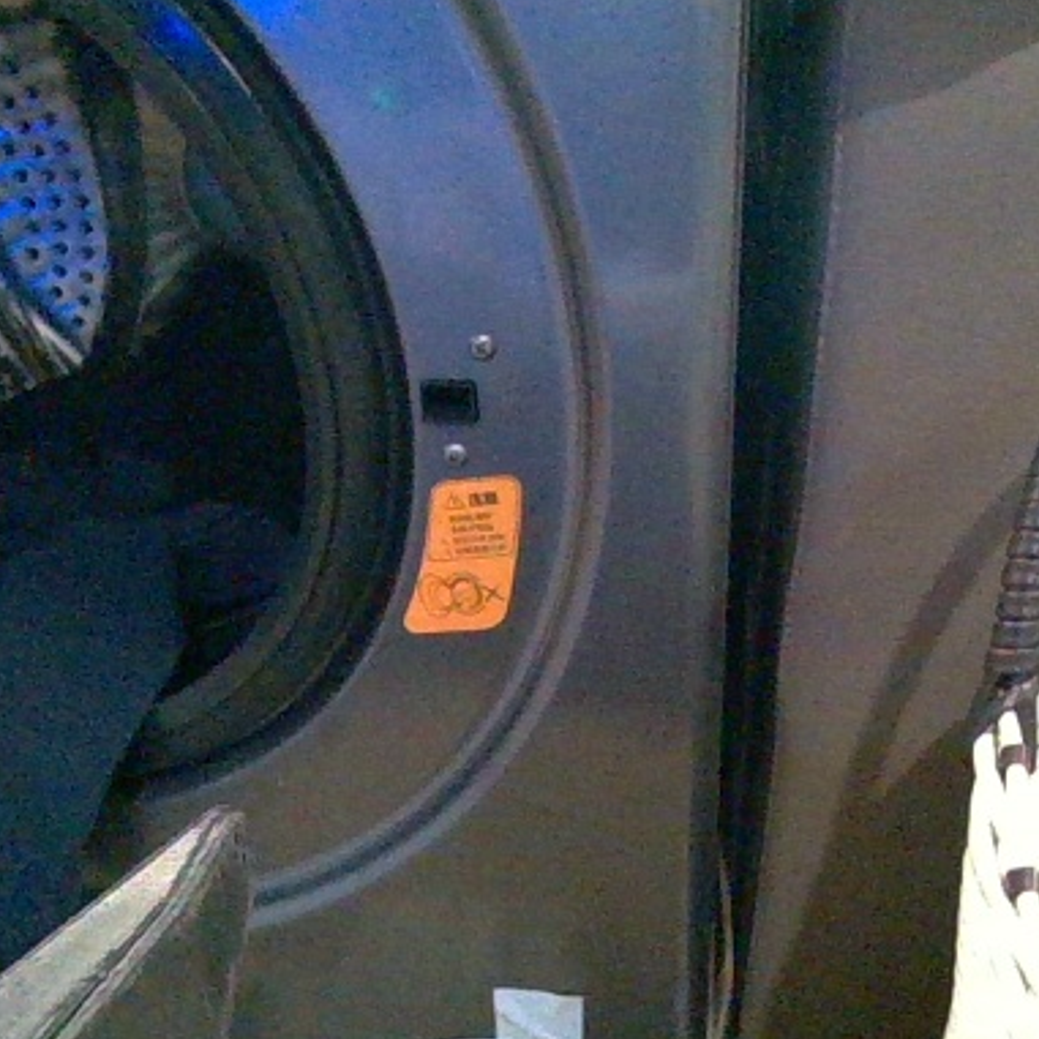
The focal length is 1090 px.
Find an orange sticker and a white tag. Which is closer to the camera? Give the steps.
Orange sticker: at (467, 552), depth ≈ 37.2 cm
White tag: at (541, 1029), depth ≈ 50.5 cm
Depths: 37.2 < 50.5
Closer to the camera: orange sticker
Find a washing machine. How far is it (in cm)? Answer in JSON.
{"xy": [1, 129], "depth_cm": 75.7}
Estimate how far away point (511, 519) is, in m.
0.364
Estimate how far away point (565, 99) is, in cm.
29.5
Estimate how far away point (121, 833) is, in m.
0.468
